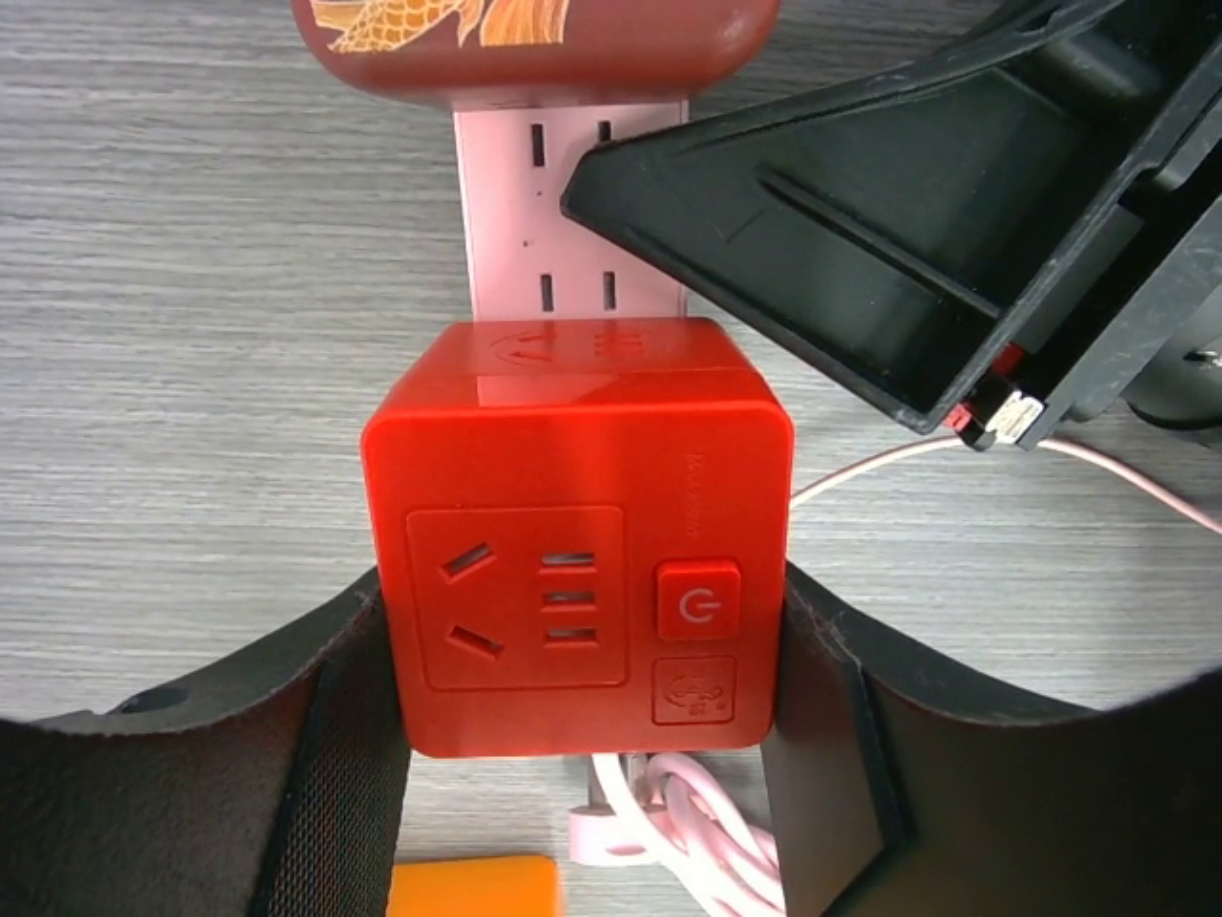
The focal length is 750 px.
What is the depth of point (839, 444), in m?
0.223
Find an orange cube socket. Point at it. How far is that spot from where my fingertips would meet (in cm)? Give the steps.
Where the fingertips would meet: pixel (596, 554), depth ≈ 14.9 cm
Orange cube socket: pixel (579, 478), depth ≈ 10.2 cm
Forward = object depth - fingertip depth = 10.2 - 14.9 = -4.7 cm
Right of the fingertips ≈ -0.1 cm
Down from the fingertips ≈ -1.6 cm
Total distance = √(forward² + right² + down²) = √((-4.7)² + (-0.1)² + (-1.6)²) = 5.0 cm
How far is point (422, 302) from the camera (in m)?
0.199
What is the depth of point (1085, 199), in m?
0.115
